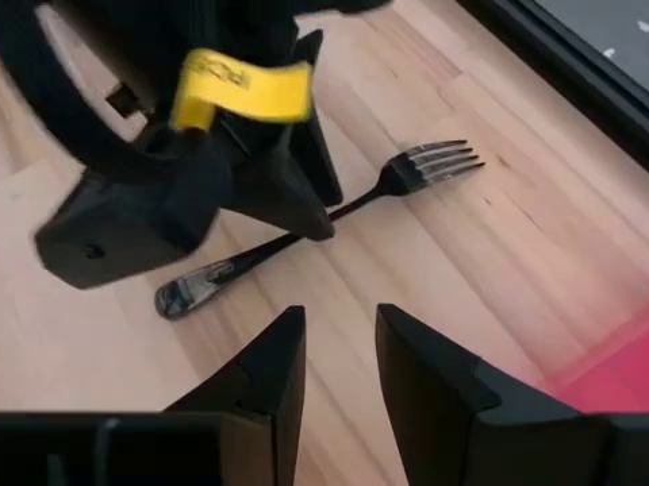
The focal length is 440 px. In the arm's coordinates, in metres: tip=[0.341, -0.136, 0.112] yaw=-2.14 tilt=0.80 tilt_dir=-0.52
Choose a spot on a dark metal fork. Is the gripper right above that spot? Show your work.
Dark metal fork: at (431, 162)
Going straight down, the gripper lands at: (337, 384)
Gap right in the picture: about 0.057 m
Gap up in the picture: about 0.117 m
Picture right, in the arm's axes = (cos(yaw), sin(yaw)) = (cos(-2.14), sin(-2.14)) = (-0.539, -0.842)
Picture up, in the arm's axes = (-sin(yaw), cos(yaw)) = (0.842, -0.539)
Move = gap right * picture right + gap up * picture up = 0.057 * (-0.539, -0.842) + 0.117 * (0.842, -0.539) = (0.068, -0.111) m
Goal = tip + move = (0.341, -0.136) + (0.068, -0.111) = (0.409, -0.247) m
Length of the move = sqrt(0.068^2 + (-0.111)^2) = 0.130 m
Lined up (within 0.02 m)? 0.130 >= 0.02, so no
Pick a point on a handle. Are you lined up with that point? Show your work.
Handle: at (196, 285)
Going straight down, the gripper lands at: (337, 384)
Gap right in the picture: about -0.074 m
Gap up in the picture: about 0.050 m
Picture right, in the arm's axes = (cos(yaw), sin(yaw)) = (cos(-2.14), sin(-2.14)) = (-0.539, -0.842)
Picture up, in the arm's axes = (-sin(yaw), cos(yaw)) = (0.842, -0.539)
Move = gap right * picture right + gap up * picture up = -0.074 * (-0.539, -0.842) + 0.050 * (0.842, -0.539) = (0.082, 0.035) m
Goal = tip + move = (0.341, -0.136) + (0.082, 0.035) = (0.423, -0.101) m
Length of the move = sqrt(0.082^2 + 0.035^2) = 0.089 m
Lined up (within 0.02 m)? 0.089 >= 0.02, so no
